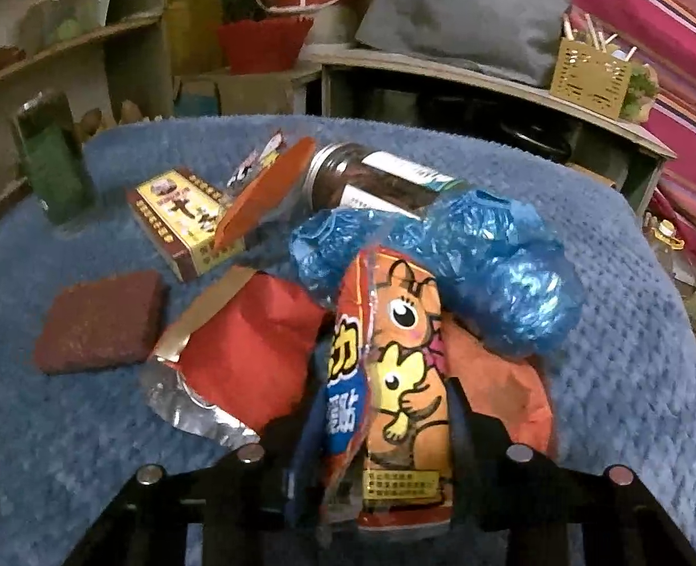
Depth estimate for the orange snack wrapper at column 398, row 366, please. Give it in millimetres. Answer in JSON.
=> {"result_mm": 104}
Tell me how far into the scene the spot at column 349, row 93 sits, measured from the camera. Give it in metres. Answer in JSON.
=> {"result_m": 0.752}
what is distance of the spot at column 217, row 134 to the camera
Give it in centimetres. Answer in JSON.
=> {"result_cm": 34.6}
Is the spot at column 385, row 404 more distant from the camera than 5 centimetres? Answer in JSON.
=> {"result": true}
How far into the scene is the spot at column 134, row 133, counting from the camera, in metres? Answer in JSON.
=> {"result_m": 0.389}
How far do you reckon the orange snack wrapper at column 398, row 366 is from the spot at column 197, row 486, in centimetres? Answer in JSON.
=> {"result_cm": 6.7}
